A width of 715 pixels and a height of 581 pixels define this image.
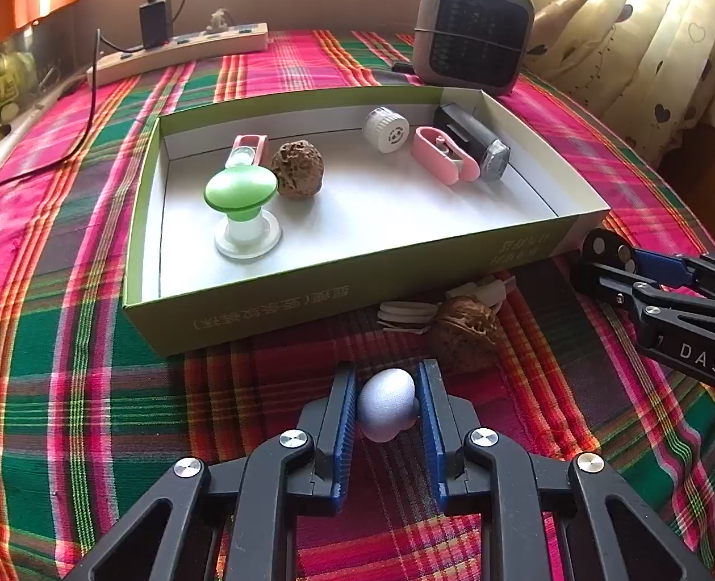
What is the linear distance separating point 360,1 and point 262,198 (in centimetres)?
56.2

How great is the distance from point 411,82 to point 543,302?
273 mm

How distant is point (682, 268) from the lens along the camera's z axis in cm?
13.6

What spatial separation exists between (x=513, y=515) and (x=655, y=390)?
15.6 cm

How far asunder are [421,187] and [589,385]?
14.6cm

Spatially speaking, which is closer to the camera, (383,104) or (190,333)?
(190,333)

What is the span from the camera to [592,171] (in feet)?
0.848

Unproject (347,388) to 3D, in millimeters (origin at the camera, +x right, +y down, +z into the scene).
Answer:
(-3, 30, 105)

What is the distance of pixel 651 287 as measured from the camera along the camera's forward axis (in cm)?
11.7

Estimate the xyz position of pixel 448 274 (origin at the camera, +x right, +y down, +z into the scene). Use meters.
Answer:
(0.040, -0.007, 0.148)

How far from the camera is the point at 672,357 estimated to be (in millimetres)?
89

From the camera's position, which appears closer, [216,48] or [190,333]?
[190,333]

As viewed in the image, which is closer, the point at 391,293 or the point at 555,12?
the point at 391,293

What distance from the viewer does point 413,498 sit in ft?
0.348

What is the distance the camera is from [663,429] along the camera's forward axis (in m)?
0.120

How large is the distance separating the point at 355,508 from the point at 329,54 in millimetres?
445

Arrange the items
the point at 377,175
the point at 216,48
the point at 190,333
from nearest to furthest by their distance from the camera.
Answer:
the point at 190,333
the point at 377,175
the point at 216,48

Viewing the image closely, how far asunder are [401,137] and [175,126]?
14.8cm

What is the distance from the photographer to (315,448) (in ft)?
0.258

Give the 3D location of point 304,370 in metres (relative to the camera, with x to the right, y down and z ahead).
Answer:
(-0.021, 0.031, 0.132)

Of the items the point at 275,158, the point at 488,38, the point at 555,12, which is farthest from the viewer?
the point at 555,12

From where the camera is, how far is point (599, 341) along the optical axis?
0.494 ft

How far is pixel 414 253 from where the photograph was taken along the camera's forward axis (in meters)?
0.127
